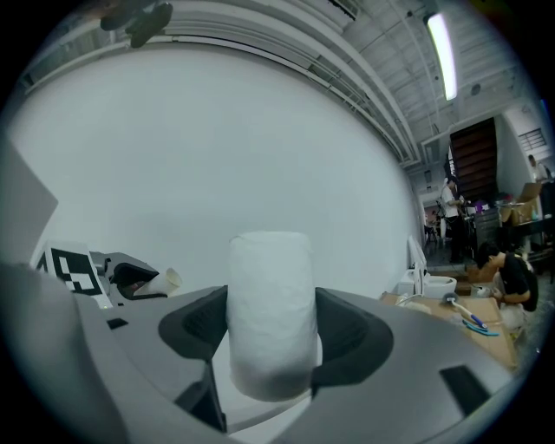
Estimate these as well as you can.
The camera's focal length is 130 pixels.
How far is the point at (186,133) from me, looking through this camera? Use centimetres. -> 34.9 centimetres
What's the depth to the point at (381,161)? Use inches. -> 50.2 inches
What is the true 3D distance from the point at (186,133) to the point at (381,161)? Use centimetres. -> 188.8 centimetres
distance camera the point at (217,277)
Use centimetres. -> 33.3 centimetres
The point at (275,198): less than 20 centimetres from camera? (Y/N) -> N
